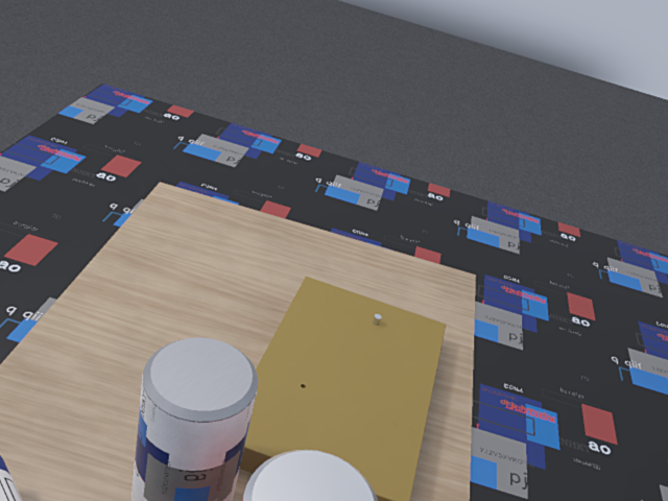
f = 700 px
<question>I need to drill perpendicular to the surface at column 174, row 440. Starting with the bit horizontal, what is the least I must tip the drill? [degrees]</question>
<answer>0°</answer>
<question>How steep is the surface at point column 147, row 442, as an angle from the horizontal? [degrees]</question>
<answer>90°</answer>
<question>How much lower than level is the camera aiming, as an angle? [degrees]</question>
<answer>34°</answer>
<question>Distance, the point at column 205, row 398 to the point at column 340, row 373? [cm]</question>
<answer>20cm</answer>
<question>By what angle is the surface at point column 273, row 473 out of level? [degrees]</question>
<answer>0°</answer>
